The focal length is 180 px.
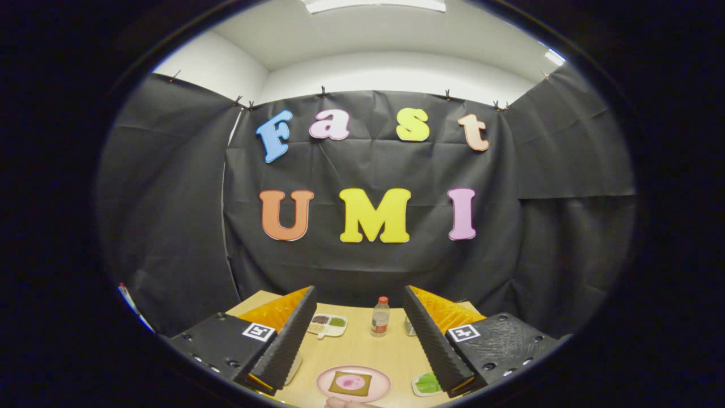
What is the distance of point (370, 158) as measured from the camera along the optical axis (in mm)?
917

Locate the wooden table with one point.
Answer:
(351, 351)

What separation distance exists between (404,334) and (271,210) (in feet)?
3.115

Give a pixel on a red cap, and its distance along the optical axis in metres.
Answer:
[384, 300], 0.528 metres

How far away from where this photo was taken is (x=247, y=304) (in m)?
0.621

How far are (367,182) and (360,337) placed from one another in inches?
32.31

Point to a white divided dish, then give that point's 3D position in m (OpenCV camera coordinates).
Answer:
[328, 325], at (-0.159, 0.559, 0.580)

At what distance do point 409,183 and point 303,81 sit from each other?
1.604 metres

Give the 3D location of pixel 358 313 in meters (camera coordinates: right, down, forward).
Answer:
(-0.041, 0.571, 0.710)

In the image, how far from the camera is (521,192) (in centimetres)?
75.8

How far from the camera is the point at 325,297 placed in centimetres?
89.3

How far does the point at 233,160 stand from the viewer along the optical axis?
892mm

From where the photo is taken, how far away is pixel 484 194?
0.851 meters

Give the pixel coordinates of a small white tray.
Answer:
(416, 390)

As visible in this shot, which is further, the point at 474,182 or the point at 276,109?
the point at 276,109

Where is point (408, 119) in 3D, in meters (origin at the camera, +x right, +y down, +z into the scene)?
(0.231, -0.573, 0.915)

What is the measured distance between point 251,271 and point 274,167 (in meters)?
0.737

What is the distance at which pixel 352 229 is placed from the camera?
0.917m

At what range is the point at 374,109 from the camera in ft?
3.037

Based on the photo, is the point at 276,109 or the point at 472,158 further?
the point at 276,109

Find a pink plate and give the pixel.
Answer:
[378,391]
